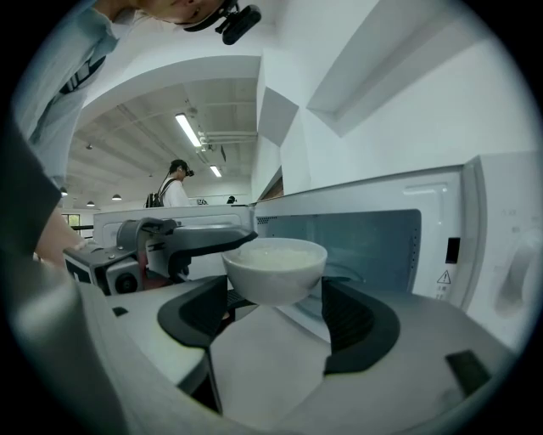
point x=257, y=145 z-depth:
258.5 cm.
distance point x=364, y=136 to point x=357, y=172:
14.6 cm.
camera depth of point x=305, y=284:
8.4 cm.
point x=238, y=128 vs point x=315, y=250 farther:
Point x=238, y=128.
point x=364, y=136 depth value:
37.9 cm.
